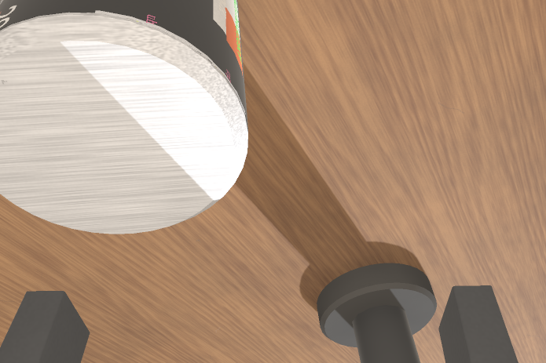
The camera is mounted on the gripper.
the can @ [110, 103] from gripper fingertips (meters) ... 0.06
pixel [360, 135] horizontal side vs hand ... right
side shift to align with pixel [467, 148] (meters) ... right by 0.11
